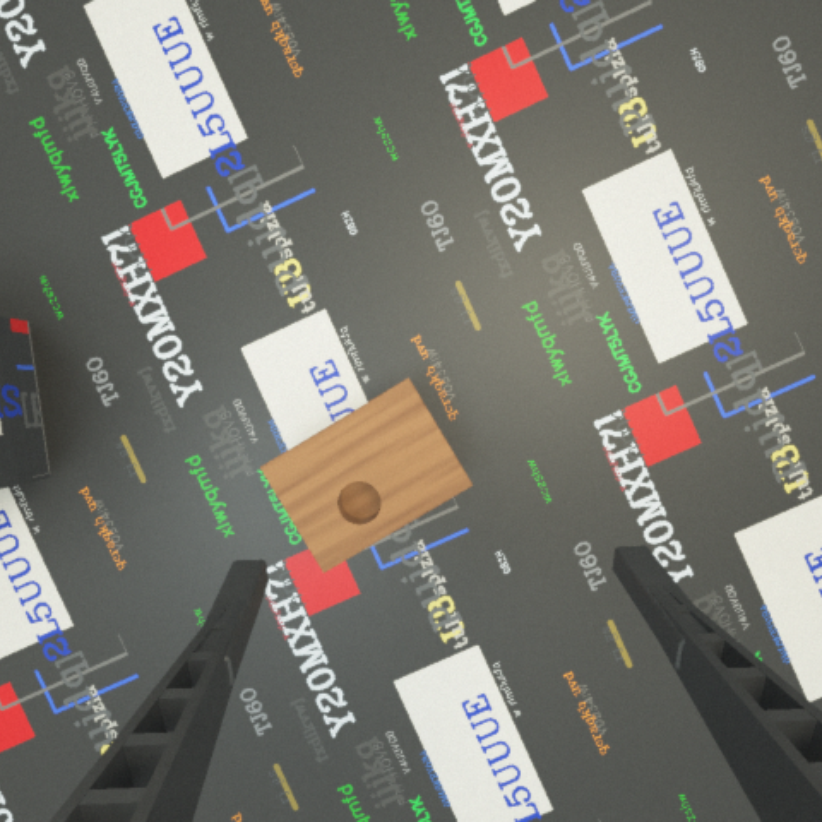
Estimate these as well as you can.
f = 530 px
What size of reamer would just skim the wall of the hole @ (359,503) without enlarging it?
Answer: 17 millimeters
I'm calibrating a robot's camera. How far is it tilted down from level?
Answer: 88 degrees
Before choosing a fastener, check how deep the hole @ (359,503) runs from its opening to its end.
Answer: 11 millimeters
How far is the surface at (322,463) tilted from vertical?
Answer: 90 degrees
